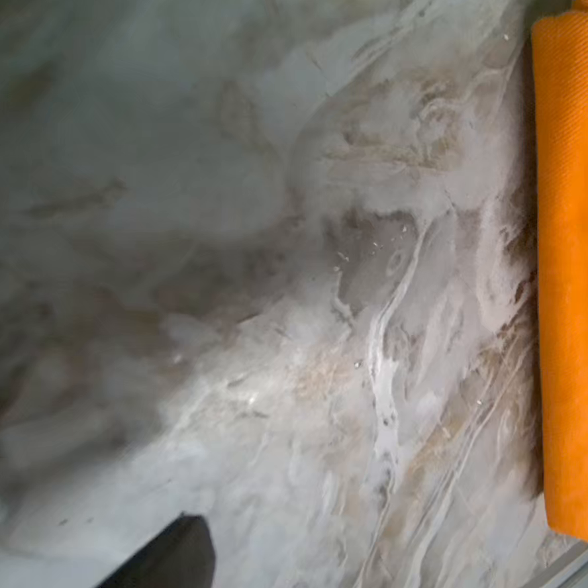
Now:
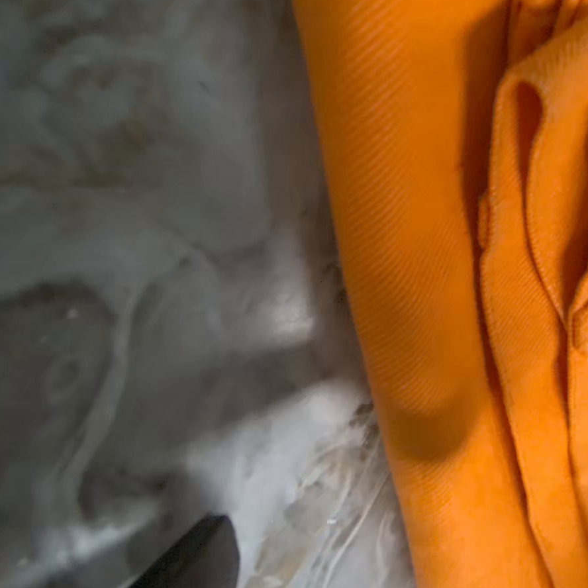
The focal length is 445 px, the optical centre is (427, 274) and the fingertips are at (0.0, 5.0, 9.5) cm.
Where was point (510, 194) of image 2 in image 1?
out of view
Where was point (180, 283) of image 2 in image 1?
[444, 223]
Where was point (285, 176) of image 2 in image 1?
[493, 175]
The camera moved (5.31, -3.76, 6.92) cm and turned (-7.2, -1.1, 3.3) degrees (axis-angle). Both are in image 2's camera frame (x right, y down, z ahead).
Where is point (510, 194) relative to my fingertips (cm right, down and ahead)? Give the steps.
Match in image 1: out of view, so can't triangulate
Depth: about 9.7 cm
Right of the camera = (x - centre x) * depth / focal length = (510 - 427) * 9.7 / 445 = 1.8 cm
Down from the camera = (y - centre y) * depth / focal length = (194 - 274) * 9.7 / 445 = -1.7 cm
Offset = (right, down, depth) - fingertips = (1.8, -1.7, 9.7) - (0.0, 5.0, 9.5) = (1.8, -6.7, 0.2) cm
Between the fingers? no
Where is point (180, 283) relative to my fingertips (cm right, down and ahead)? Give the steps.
Match in image 1: (444, 223)
Lens distortion: small
Without the rotation = (444, 223) rotated by (7.2, 1.1, -3.3) degrees = (448, 164)
Parallax in x = 448 - 180 = 268 px
Pixels from centre = 448 - 427 = 21 px
Depth = (focal length * move right - pixels from centre * move ahead) / parallax = (445 * 5.31 - 21 * 6.92) / 268 = (2362.95 - 145.32) / 268 = 2217.63 / 268 = 8.3 cm
Right of the camera = (x - centre x) * depth / focal length = (180 - 427) * 8.3 / 445 = -4.6 cm
Down from the camera = (y - centre y) * depth / focal length = (283 - 274) * 8.3 / 445 = 0.2 cm
Offset = (right, down, depth) - fingertips = (-4.6, 0.2, 8.3) - (0.0, 5.0, 9.5) = (-4.6, -4.8, -1.2) cm
Between the fingers? no
